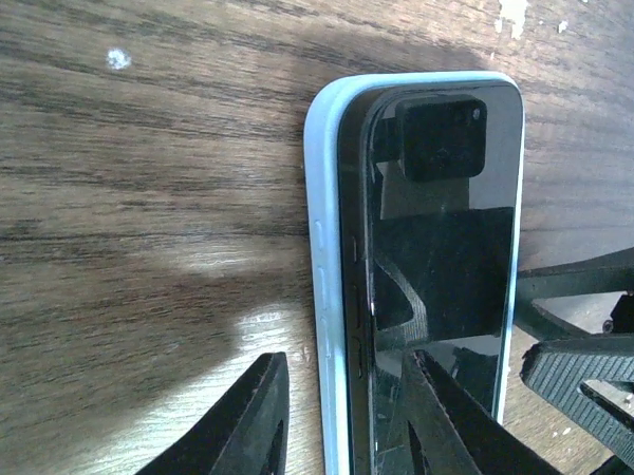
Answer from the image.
Before grasping the light blue case located at (332, 100), what lateral and vertical alignment move is needed (millimeters)? 3 mm to the left, 58 mm up
Give the horizontal offset in the image from the fingertips to the phone located at (414, 155). In millimeters, please. 17 mm to the right
If the hand keeps moving straight where it points, how far until the fingertips are level with the phone located at (414, 155) (millimeters)? 27 mm
Depth of the light blue case located at (332, 100) from the viewer (millimeters)? 93 mm
In the picture from the camera on the wrist, what's the up/down difference between the phone located at (414, 155) and the gripper's direction line (millimeters)? 44 mm up
